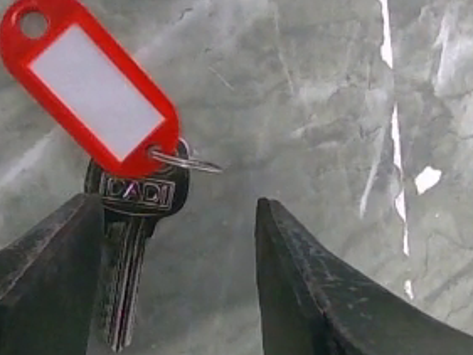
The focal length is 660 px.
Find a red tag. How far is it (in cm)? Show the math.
Position in the image: (58, 51)
Opposite edges: (13, 4), (152, 149)
Size in pixels = sqrt((152 - 13)^2 + (149 - 4)^2) = 201 px
True size ≈ 4.4 cm
Distance from the camera = focal length * true size / size in pixels = 660 * 4.4 / 201 = 14.4 cm
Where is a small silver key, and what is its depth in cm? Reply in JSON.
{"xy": [135, 202], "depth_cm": 15.4}
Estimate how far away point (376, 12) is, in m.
0.173
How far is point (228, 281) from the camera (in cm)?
16.6
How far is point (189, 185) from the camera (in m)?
0.160
